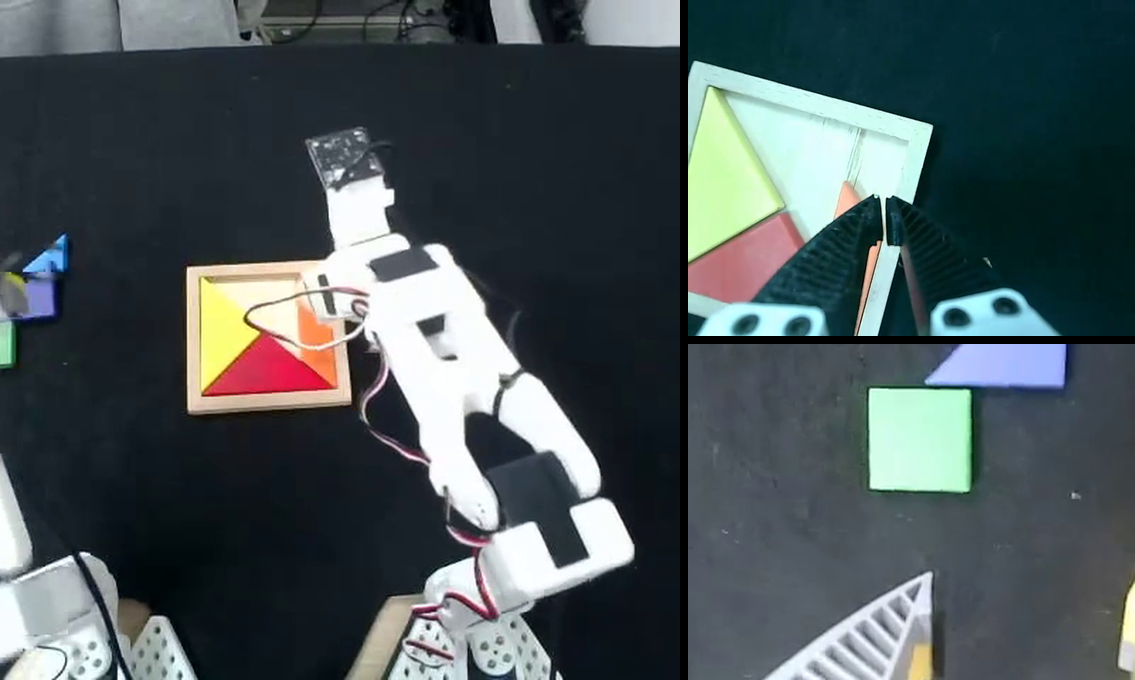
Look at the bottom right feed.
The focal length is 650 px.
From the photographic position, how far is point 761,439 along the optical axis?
0.24 m

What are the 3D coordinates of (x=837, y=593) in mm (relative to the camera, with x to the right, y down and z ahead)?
(-27, 30, 247)

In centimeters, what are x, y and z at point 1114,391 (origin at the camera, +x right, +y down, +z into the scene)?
(7.0, -4.2, 21.8)

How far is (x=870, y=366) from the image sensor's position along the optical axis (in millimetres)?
232

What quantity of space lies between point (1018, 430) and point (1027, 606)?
64 mm

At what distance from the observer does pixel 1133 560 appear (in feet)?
0.74

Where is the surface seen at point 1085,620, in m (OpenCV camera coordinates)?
(0.063, 0.039, 0.233)

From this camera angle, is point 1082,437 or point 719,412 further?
point 719,412

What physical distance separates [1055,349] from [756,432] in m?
0.11

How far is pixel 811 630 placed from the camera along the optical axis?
251 mm

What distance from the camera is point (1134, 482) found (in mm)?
222

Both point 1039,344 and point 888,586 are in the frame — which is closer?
point 1039,344

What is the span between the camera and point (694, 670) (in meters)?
0.26

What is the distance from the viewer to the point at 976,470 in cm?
23.0

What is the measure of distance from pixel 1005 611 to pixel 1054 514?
0.04 meters

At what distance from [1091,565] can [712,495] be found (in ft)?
0.46

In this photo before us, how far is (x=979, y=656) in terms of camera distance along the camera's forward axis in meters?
0.24

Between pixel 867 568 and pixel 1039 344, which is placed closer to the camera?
pixel 1039 344

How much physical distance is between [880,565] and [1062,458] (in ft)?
0.25

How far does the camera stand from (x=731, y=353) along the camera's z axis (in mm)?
240

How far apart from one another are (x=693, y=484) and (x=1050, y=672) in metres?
0.15
